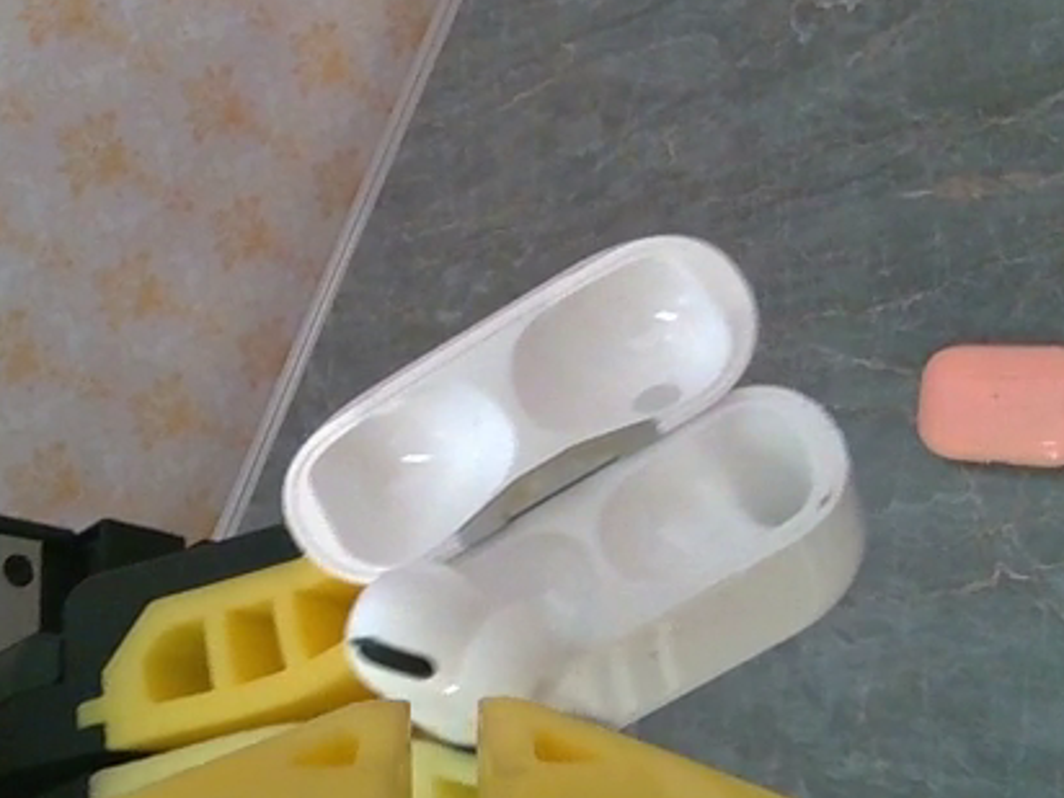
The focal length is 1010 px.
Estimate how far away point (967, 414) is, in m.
0.38
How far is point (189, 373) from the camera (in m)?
0.74
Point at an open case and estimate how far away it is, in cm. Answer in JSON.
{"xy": [714, 528], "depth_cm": 11.8}
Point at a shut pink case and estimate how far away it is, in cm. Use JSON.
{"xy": [1011, 401], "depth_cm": 36.8}
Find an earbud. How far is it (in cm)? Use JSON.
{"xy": [445, 641], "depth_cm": 11.2}
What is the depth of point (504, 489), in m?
0.12
